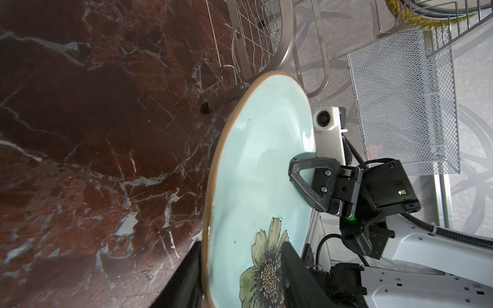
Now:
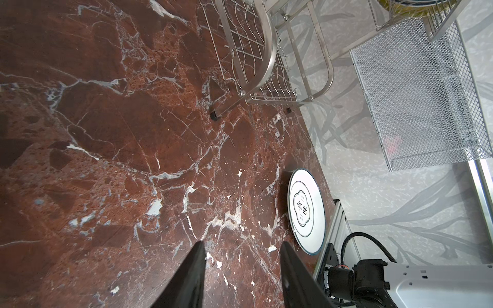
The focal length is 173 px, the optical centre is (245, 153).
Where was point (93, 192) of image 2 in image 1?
[30, 210]
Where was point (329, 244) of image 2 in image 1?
[307, 244]
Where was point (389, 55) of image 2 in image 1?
[380, 64]
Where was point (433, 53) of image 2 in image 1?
[420, 69]
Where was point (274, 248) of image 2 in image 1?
hidden
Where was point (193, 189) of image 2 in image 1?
[178, 196]
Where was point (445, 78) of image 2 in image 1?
[426, 94]
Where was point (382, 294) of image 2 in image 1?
[359, 299]
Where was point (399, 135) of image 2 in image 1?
[379, 143]
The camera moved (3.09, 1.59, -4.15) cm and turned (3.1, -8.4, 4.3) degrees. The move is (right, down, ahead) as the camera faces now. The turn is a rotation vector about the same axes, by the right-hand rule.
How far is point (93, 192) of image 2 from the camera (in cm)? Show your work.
Match in image 1: (30, 210)
Lens distortion: small
Without the rotation = (30, 210) rotated by (-3.1, 8.4, -4.3) degrees = (86, 225)
Parallax in y = 225 - 192 = 33 px
Pixels from centre = 225 - 153 = 72 px
Depth = (focal length * move down - pixels from centre * move ahead) / parallax = (173 * 1.59 - 72 * (-4.15)) / 33 = (275.07 - (-298.8)) / 33 = 573.87 / 33 = 17.4 cm
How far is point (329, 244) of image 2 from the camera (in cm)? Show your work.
Match in image 1: (307, 244)
Lens distortion: small, but non-square pixels can throw off triangulation
Depth: about 53.6 cm
